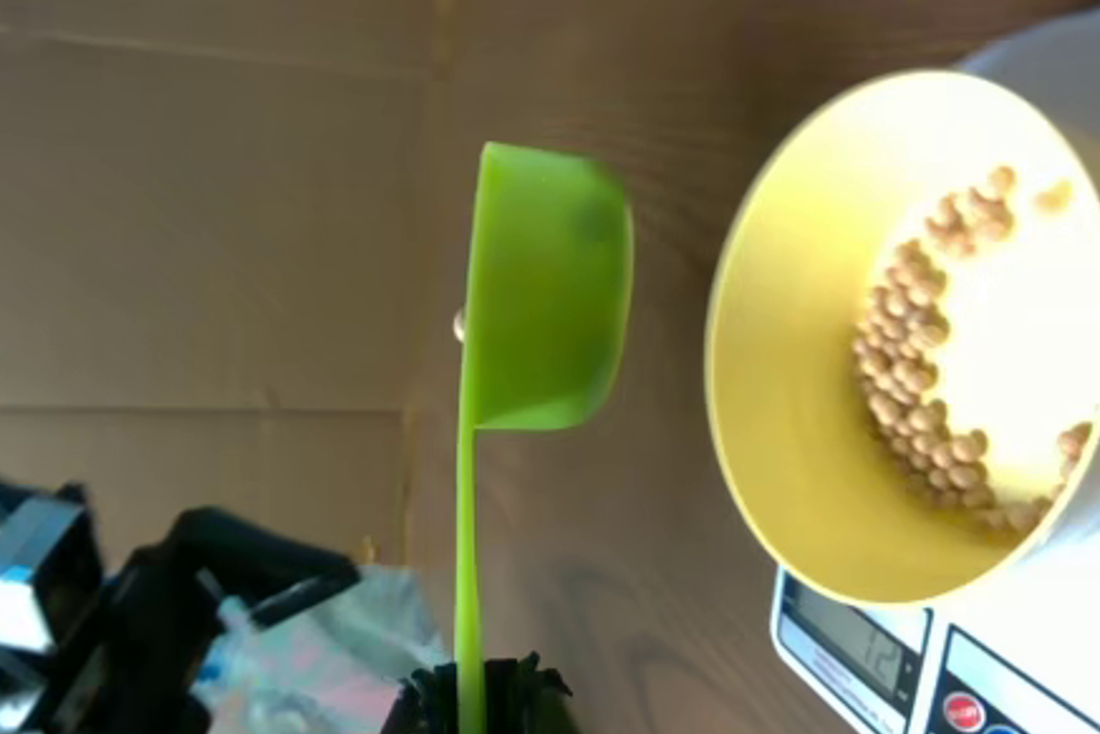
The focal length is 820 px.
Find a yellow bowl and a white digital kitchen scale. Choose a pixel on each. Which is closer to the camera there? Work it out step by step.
Yellow bowl: pixel (1086, 329), depth ≈ 17.7 cm
White digital kitchen scale: pixel (1058, 702), depth ≈ 20.5 cm
Compare the depths: 17.7 < 20.5
Closer to the camera: yellow bowl
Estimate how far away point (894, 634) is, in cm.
25.7
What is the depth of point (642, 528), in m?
0.458
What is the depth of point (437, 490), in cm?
90.6
